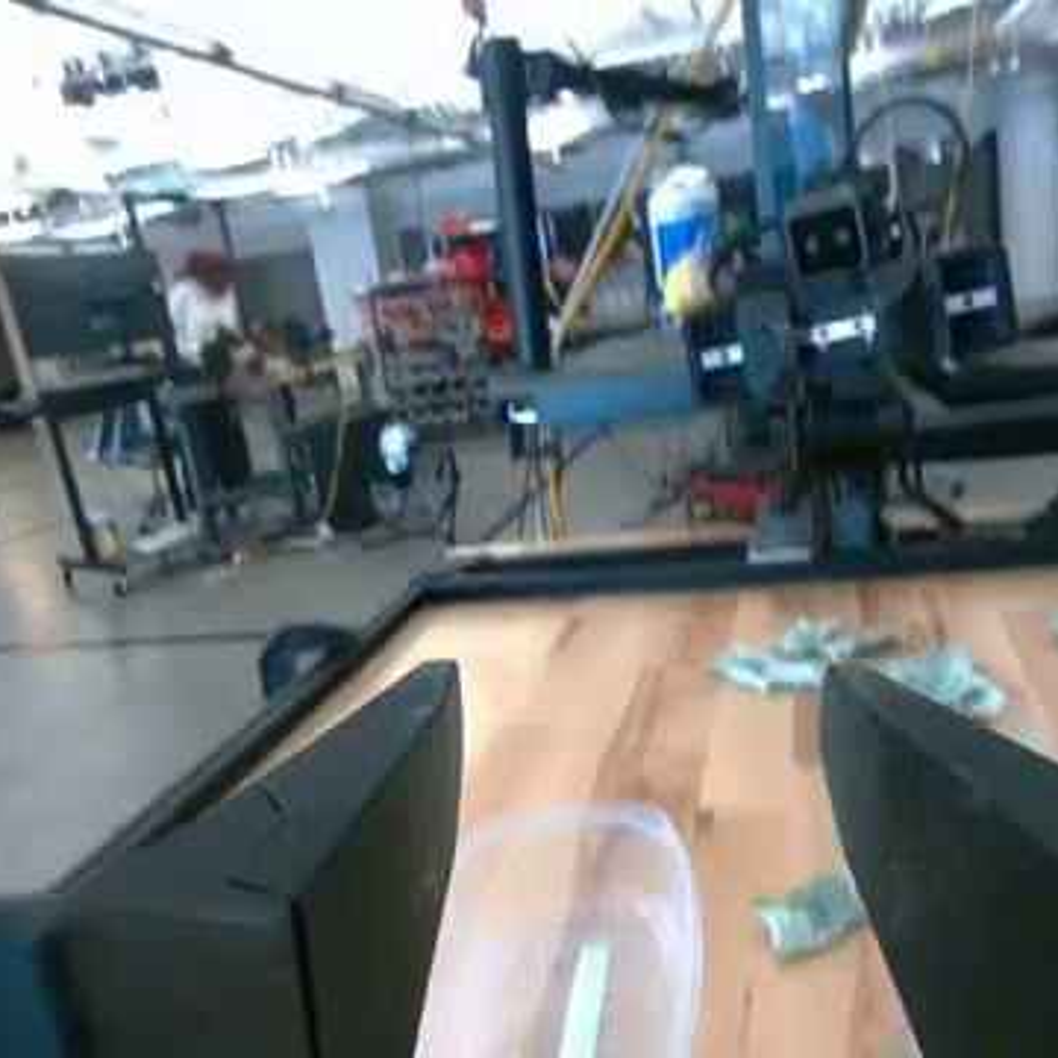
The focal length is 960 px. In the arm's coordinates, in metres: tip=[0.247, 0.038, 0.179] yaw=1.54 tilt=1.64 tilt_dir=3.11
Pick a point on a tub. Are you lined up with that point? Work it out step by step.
Tub: pixel (565, 927)
Where the gripper would land if it went straight down: below the picture
Gap right in the picture ≈ -0.034 m
Gap up in the picture ≈ 0.177 m
Picture right, in the arm's axes = (cos(yaw), sin(yaw)) = (cos(1.54), sin(1.54)) = (0.031, 1.000)
Picture up, in the arm's axes = (-sin(yaw), cos(yaw)) = (-1.000, 0.031)
Move = gap right × picture right + gap up × picture up = -0.034 × (0.031, 1.000) + 0.177 × (-1.000, 0.031) = (-0.178, -0.029) m
Target = tip + move = (0.247, 0.038) + (-0.178, -0.029) = (0.069, 0.009) m
Distance to move = √((-0.178)² + (-0.029)²) = 0.180 m
Lined up (within 0.02 m)? 0.180 ≥ 0.02, so no
